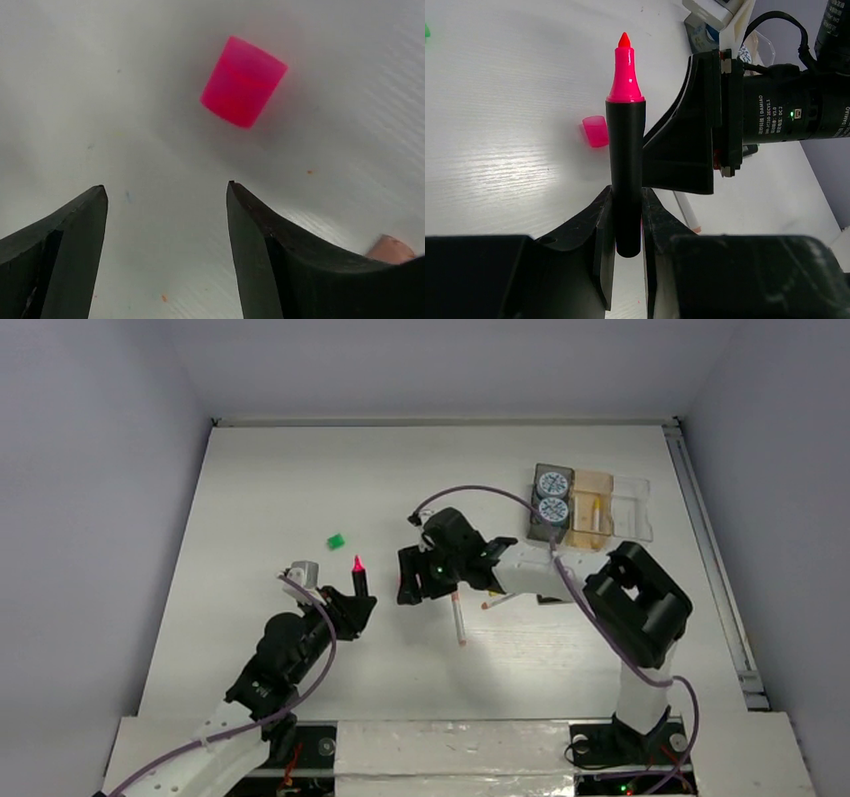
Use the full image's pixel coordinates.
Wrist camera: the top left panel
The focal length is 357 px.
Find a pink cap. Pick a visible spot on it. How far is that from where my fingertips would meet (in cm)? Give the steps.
Where the fingertips would meet: pixel (166, 191), depth ≈ 14.9 cm
Pink cap: pixel (242, 81), depth ≈ 14.5 cm
Forward = object depth - fingertip depth = 14.5 - 14.9 = -0.4 cm
Right of the fingertips ≈ 3.1 cm
Down from the fingertips ≈ -4.5 cm
Straight-line distance = sqrt(forward^2 + right^2 + down^2) = sqrt((-0.4)^2 + 3.1^2 + (-4.5)^2) = 5.5 cm
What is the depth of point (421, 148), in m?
0.130
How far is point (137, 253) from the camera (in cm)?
21.2
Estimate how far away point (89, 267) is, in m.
0.119
